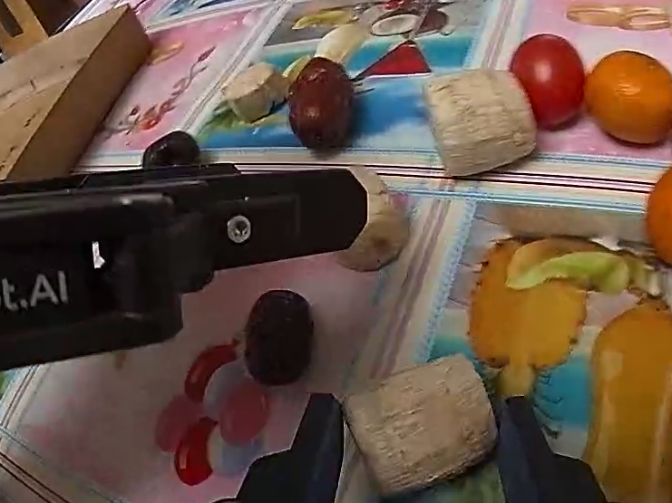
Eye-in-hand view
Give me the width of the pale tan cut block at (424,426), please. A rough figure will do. That'd be about 3 cm.
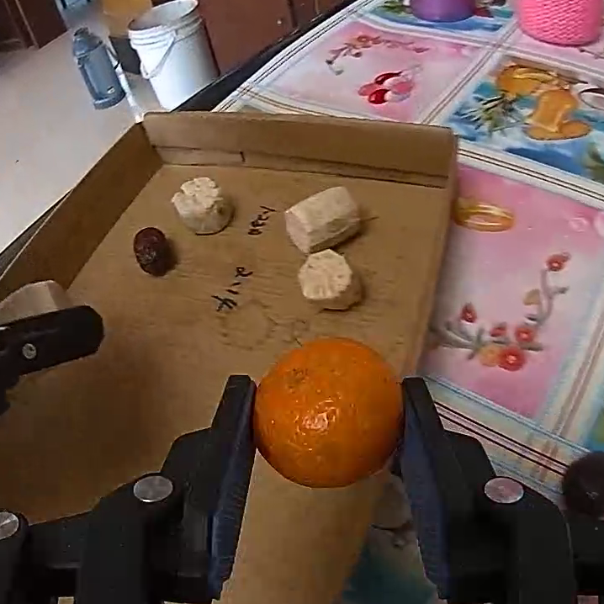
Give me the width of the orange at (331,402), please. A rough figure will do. That'd be about 3 cm.
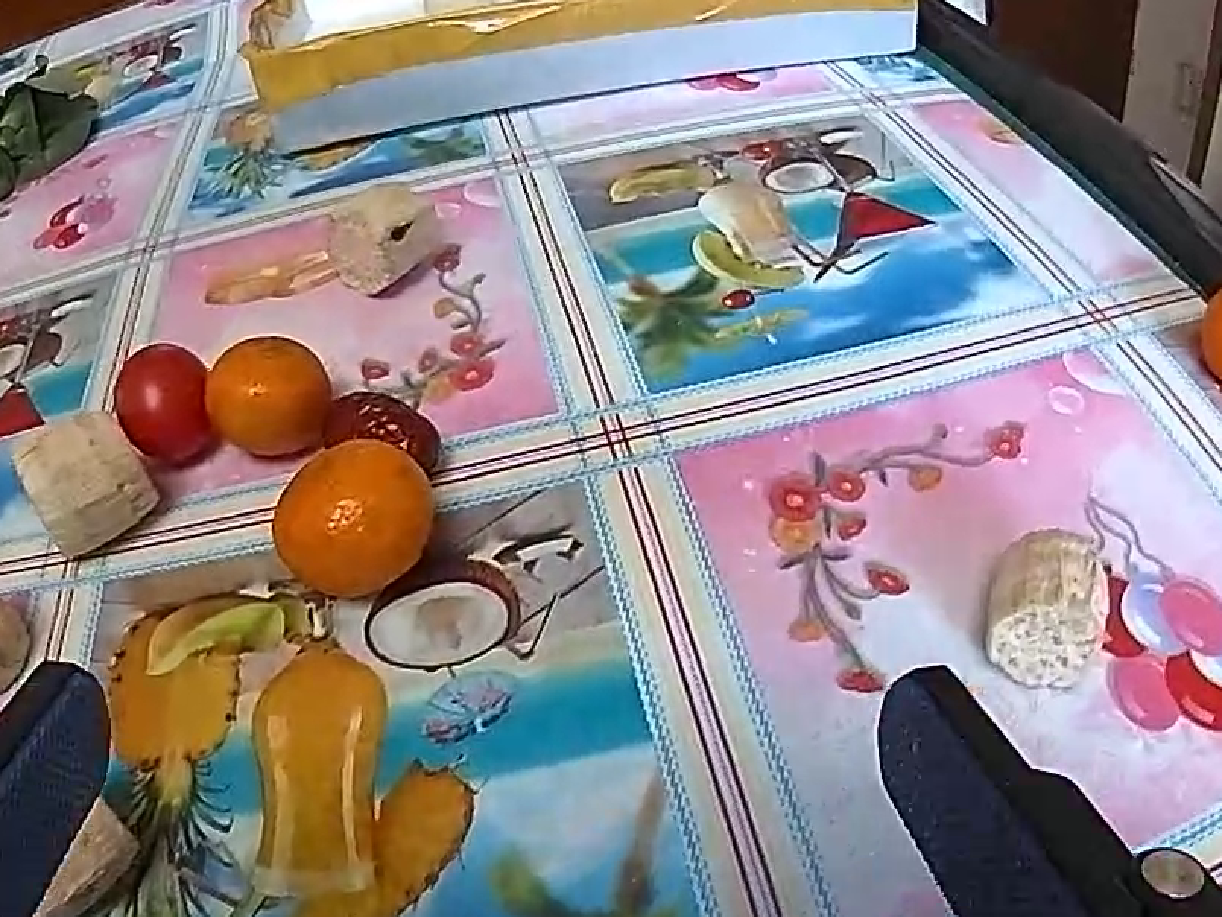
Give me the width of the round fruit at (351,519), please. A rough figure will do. That'd be about 4 cm.
